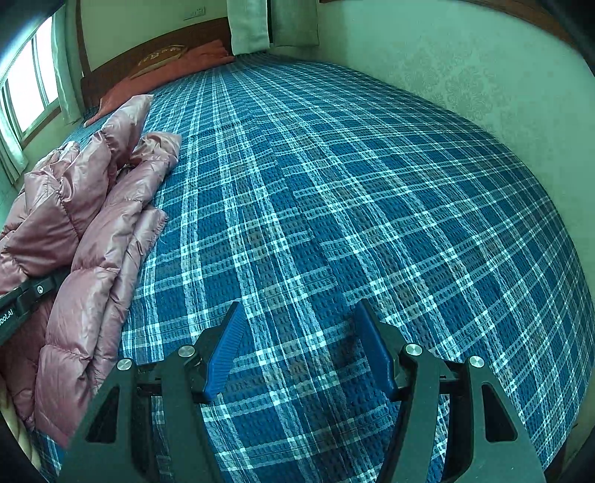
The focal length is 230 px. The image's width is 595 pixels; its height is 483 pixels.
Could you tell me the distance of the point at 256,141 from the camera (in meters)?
0.242

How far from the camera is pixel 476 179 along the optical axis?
0.640ft

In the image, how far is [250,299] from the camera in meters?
0.131

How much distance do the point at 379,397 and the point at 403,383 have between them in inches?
1.81

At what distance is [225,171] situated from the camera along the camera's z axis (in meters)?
0.210

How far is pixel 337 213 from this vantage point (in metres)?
0.167

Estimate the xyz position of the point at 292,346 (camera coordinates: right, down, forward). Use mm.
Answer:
(-4, 51, 114)

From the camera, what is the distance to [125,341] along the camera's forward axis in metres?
0.116

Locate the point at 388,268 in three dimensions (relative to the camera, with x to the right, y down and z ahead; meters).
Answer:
(0.056, 0.012, 0.137)

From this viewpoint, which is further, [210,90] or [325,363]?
[210,90]

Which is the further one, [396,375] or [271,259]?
[271,259]

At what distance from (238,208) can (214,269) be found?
2.20 inches

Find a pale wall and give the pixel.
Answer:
(464, 74)

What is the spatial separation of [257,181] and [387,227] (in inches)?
4.60

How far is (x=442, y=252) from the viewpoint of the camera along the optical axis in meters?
0.141

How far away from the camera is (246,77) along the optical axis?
20.43 inches

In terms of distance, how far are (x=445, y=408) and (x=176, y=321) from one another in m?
0.169

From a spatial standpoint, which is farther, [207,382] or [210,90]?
[210,90]
